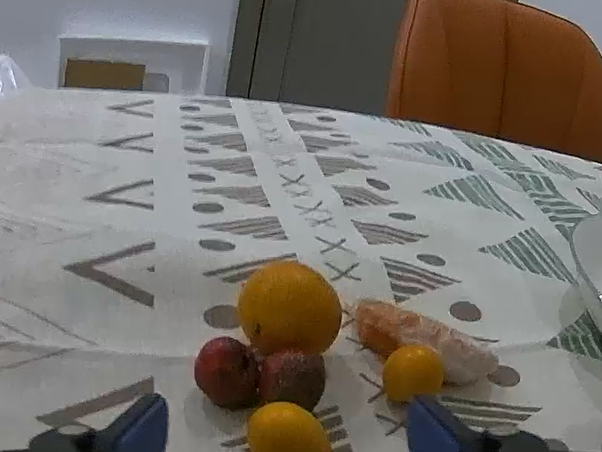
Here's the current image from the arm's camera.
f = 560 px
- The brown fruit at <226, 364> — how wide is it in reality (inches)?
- about 0.9 inches
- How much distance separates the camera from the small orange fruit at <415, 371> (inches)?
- about 8.4 inches
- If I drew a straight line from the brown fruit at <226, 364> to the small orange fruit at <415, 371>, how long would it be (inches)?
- about 2.9 inches
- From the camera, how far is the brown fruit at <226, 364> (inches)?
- about 7.8 inches
